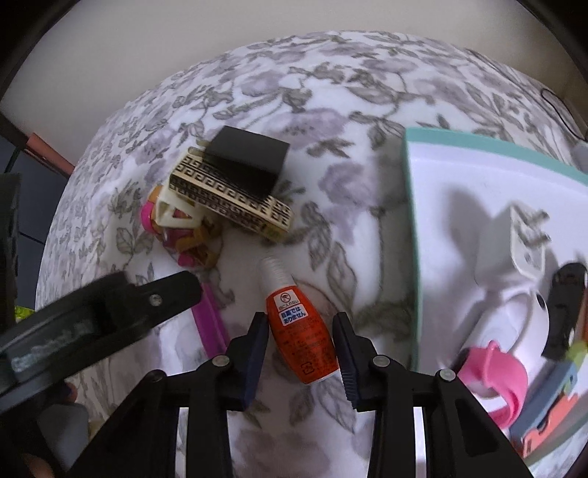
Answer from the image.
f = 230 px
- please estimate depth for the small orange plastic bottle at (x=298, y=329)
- It's 10.7cm away.
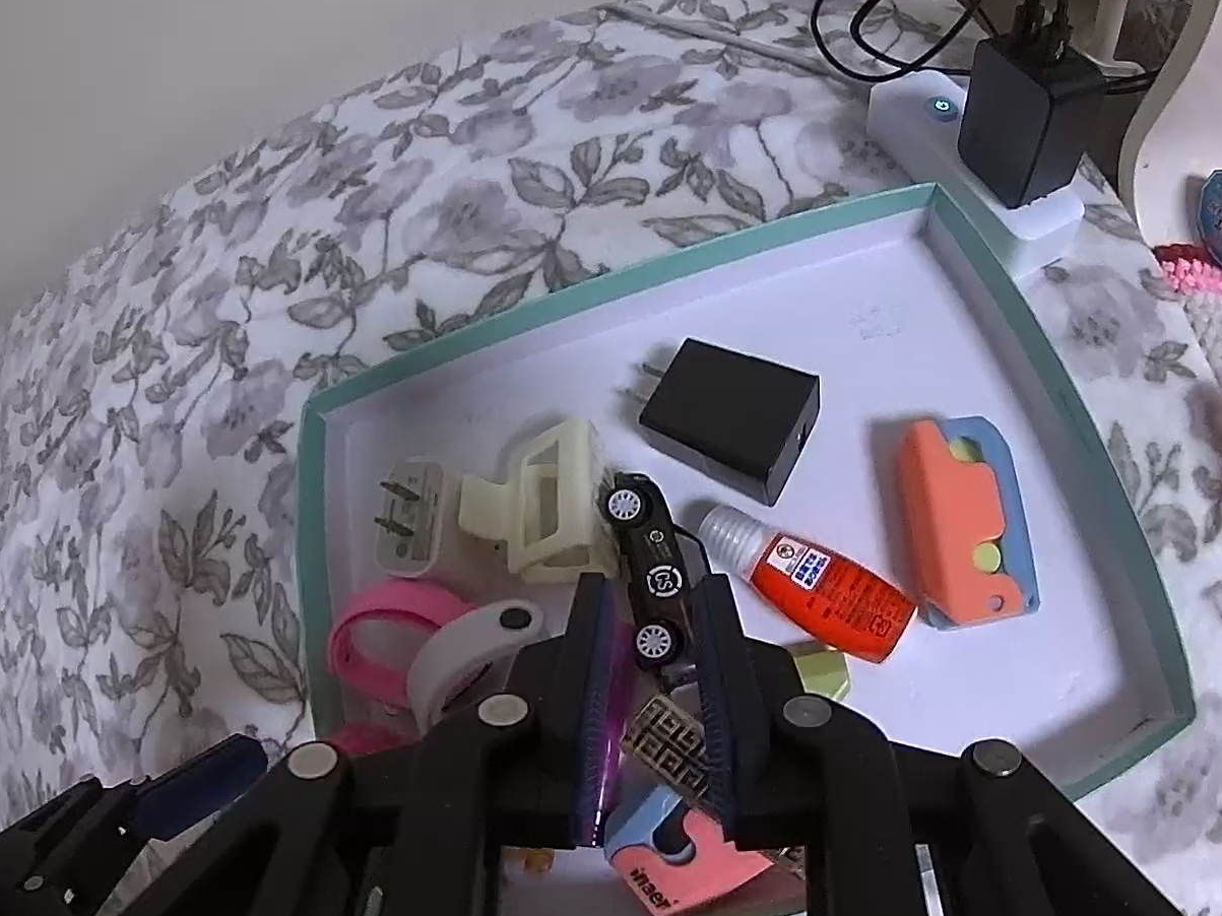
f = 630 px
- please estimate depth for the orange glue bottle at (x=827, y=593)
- It's 18.0cm away.
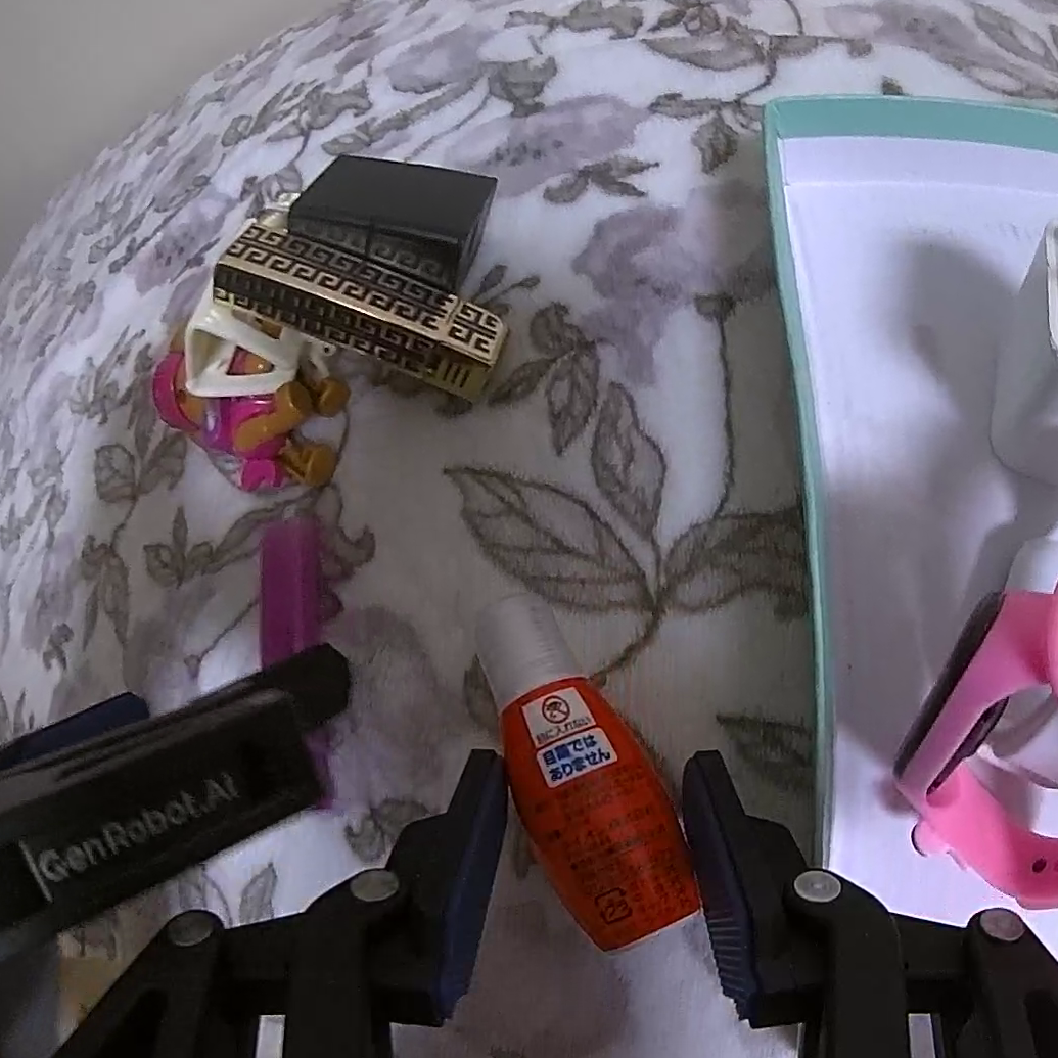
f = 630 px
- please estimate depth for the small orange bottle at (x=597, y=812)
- It's 10.6cm away.
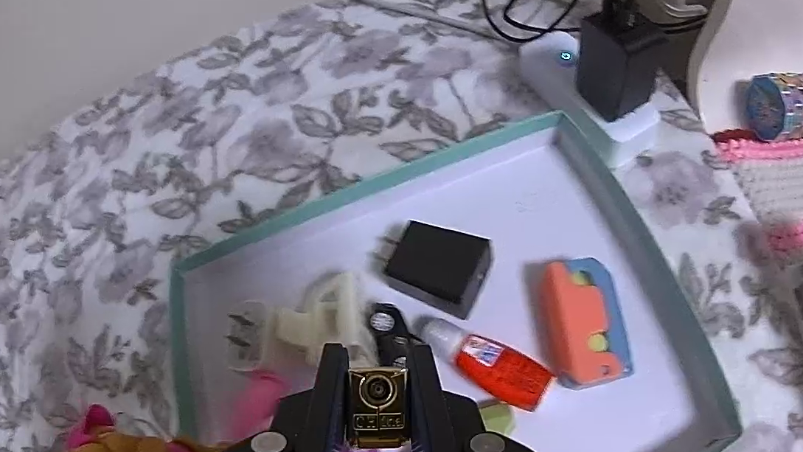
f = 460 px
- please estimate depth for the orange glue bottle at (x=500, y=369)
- It's 21.7cm away.
